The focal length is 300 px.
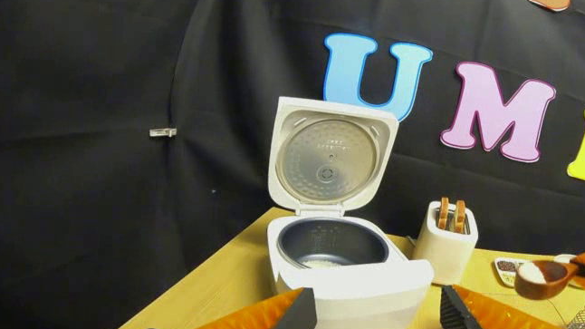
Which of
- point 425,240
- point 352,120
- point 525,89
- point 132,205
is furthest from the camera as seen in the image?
point 132,205

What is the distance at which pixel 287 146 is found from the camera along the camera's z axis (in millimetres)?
549

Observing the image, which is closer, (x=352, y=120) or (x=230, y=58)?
(x=352, y=120)

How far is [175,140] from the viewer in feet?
3.256

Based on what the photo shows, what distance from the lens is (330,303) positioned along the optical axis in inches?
12.96

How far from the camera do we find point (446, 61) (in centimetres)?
74.2

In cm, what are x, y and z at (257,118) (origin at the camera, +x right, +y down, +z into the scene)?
(-11.9, -16.9, 94.2)

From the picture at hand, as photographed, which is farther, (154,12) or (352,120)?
(154,12)

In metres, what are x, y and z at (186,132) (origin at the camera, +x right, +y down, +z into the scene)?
(-0.392, -0.124, 0.998)

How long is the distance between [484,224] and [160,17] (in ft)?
4.375

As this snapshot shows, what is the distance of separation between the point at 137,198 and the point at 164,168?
167 mm

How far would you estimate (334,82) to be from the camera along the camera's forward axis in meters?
0.867

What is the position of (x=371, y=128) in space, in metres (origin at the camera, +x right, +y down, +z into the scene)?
(0.150, -0.080, 0.536)

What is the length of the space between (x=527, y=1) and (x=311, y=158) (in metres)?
0.934

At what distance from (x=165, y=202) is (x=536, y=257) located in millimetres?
1316

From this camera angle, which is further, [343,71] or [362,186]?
[343,71]

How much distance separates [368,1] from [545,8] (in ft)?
2.067

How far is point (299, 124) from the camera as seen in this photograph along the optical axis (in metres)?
0.524

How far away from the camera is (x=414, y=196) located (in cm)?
86.5

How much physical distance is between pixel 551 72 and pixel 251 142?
1053 mm

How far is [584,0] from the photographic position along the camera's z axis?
459 millimetres

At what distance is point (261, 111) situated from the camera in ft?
3.061

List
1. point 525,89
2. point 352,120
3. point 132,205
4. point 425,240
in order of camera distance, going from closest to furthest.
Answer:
point 352,120, point 425,240, point 525,89, point 132,205
